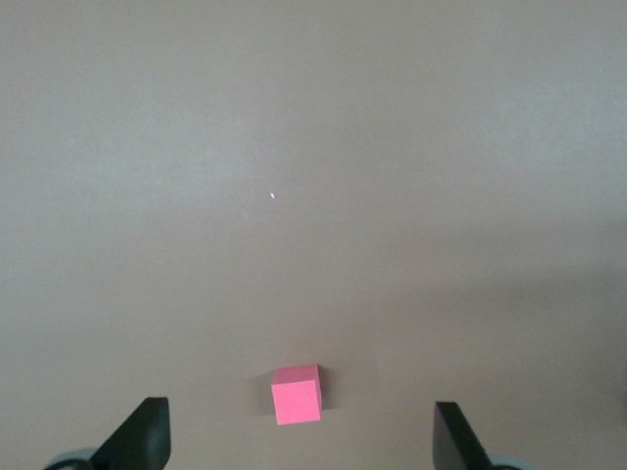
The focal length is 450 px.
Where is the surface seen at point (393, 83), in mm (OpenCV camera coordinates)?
(109, -205, 613)

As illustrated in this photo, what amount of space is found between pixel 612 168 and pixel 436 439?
0.62m

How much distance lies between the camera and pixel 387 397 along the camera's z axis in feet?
2.17

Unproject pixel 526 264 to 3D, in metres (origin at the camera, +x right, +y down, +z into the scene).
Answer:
(0.308, 0.042, 0.633)

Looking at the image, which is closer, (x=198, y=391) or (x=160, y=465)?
(x=160, y=465)

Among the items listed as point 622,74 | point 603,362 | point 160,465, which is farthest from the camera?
point 603,362

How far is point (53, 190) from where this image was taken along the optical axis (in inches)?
25.37

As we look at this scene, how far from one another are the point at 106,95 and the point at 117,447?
0.61m

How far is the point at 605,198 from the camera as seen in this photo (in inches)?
24.39

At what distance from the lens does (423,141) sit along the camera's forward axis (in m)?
0.62

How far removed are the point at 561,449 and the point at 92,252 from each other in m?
0.77

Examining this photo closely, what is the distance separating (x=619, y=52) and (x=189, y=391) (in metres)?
0.77

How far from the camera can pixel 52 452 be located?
0.69m

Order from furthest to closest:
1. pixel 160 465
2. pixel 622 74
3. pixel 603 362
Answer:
pixel 603 362 → pixel 622 74 → pixel 160 465

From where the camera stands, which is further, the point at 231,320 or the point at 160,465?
the point at 231,320

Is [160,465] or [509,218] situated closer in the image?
[160,465]

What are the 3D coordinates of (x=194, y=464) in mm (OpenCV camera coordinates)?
(-185, 357, 685)

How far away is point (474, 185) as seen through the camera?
0.62 metres

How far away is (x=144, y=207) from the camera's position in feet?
2.11

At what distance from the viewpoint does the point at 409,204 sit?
0.63 metres

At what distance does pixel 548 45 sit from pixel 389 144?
0.25 metres

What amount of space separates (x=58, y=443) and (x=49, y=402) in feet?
0.23

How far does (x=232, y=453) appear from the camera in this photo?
68.0 centimetres
